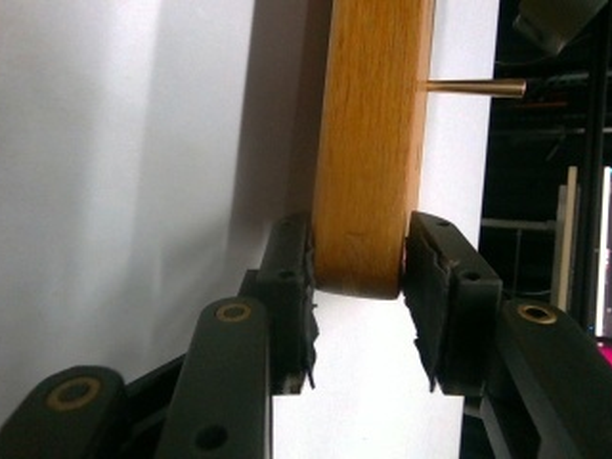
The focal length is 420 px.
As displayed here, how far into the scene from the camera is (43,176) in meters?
0.075

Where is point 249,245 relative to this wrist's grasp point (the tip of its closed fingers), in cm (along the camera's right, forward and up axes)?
(-2.9, 1.3, 0.2)

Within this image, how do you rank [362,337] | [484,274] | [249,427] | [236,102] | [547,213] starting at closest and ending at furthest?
[249,427] < [484,274] < [236,102] < [362,337] < [547,213]

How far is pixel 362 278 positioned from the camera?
9.7 centimetres

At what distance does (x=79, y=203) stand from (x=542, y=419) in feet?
0.277

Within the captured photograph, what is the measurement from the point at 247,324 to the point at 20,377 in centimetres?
4.3

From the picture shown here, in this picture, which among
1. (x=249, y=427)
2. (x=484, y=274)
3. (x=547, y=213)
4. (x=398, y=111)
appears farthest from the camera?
(x=547, y=213)

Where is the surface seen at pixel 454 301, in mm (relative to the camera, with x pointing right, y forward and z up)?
(26, 72, -13)

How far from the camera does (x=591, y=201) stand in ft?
3.825

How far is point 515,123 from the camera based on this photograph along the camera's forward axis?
170.2cm

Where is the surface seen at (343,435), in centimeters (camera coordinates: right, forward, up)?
(1.8, 19.4, -9.7)

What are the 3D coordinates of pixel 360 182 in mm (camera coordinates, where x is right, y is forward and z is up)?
(13, 95, 11)

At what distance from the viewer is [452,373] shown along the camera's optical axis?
7.6 centimetres

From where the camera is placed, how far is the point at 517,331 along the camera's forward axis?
0.209 ft

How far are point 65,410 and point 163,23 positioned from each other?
0.081 m

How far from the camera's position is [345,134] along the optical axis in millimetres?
95

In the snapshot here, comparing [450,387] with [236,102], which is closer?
[450,387]

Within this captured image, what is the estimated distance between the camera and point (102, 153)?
8.4 centimetres

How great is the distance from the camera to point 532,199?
163.0 cm

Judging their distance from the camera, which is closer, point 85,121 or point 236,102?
point 85,121

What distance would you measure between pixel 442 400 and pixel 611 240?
5.313 ft

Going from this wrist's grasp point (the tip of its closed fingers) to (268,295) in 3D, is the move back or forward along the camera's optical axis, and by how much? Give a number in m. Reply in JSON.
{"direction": "back", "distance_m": 0.037}

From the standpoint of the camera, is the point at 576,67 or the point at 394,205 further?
the point at 576,67

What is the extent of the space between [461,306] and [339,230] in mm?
35

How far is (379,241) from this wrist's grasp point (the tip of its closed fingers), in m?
0.017

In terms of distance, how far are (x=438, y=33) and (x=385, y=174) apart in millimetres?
236

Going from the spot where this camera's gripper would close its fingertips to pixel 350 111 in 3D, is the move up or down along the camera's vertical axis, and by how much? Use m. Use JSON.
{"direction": "up", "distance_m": 0.033}
